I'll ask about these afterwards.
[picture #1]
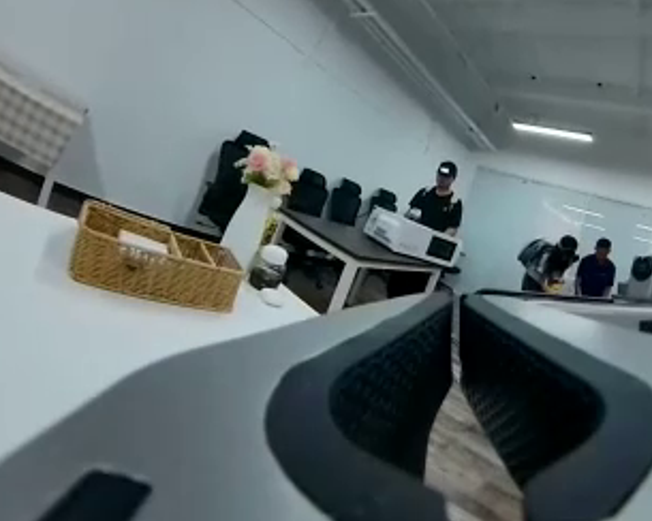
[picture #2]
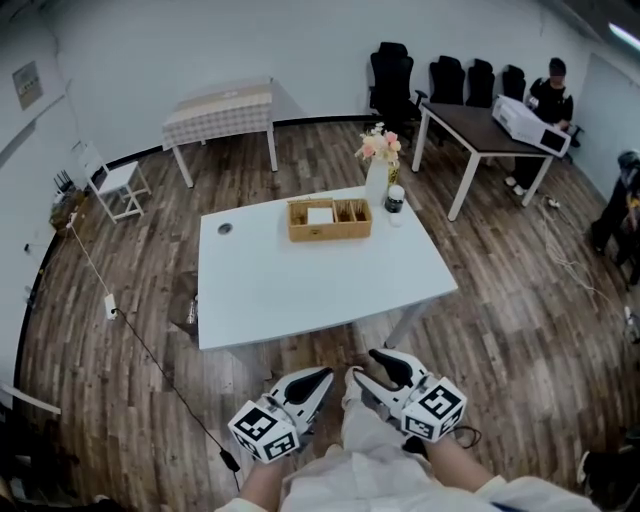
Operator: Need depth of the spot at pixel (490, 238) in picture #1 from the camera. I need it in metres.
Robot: 5.30
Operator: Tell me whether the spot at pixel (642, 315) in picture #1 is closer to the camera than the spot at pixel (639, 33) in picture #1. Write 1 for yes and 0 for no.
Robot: 1
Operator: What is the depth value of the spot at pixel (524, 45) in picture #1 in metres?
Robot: 3.13
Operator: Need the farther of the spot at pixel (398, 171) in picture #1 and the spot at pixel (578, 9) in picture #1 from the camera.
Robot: spot at pixel (398, 171) in picture #1
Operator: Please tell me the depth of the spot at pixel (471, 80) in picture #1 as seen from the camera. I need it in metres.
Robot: 4.44
